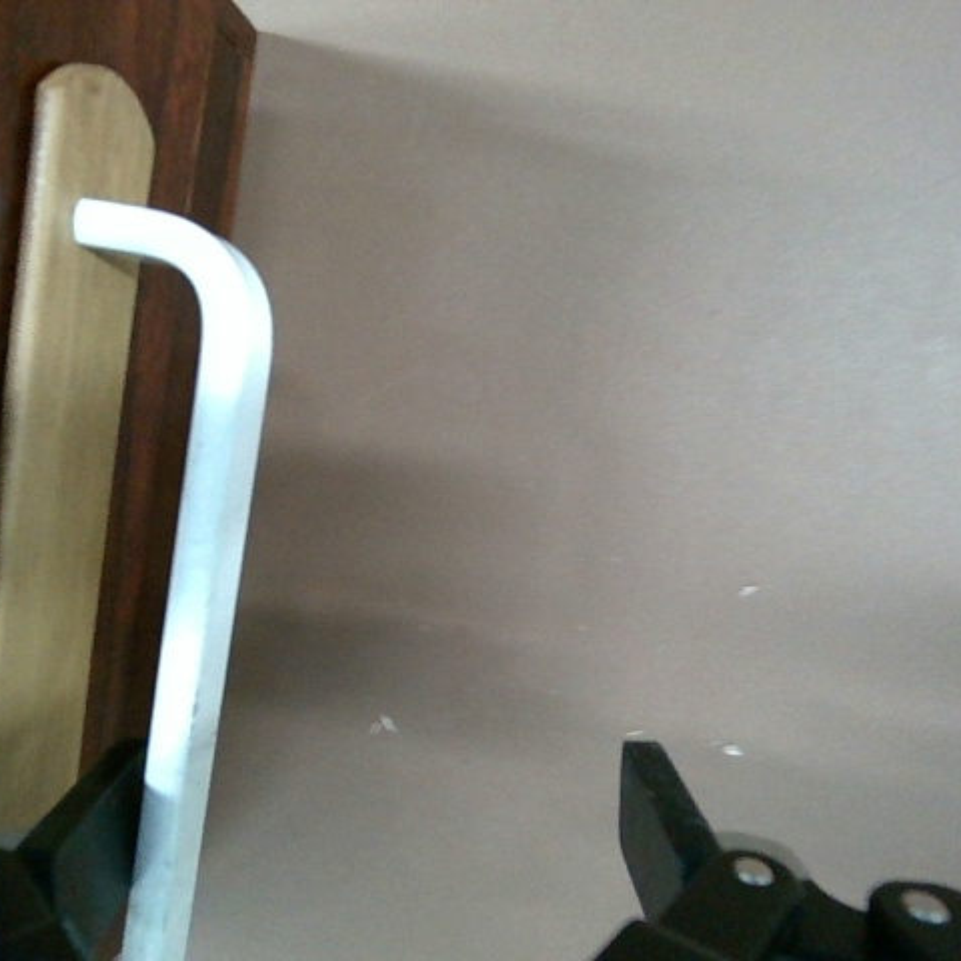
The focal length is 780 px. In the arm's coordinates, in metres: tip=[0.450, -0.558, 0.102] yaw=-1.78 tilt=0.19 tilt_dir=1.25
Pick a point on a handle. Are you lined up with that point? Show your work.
Handle: at (207, 603)
Going straight down, the gripper lands at: (471, 643)
Offset right in the picture ≈ -0.019 m
Offset up in the picture ≈ 0.046 m
Picture right, in the arm's axes = (cos(yaw), sin(yaw)) = (cos(-1.78), sin(-1.78)) = (-0.208, -0.978)
Picture up, in the arm's axes = (-sin(yaw), cos(yaw)) = (0.978, -0.208)
Move = offset right × picture right + offset up × picture up = -0.019 × (-0.208, -0.978) + 0.046 × (0.978, -0.208) = (0.049, 0.009) m
New position = tip + move = (0.450, -0.558) + (0.049, 0.009) = (0.499, -0.549) m
Length of the move = √(0.049² + 0.009²) = 0.050 m
Lined up (within 0.02 m)? 0.050 ≥ 0.02, so no
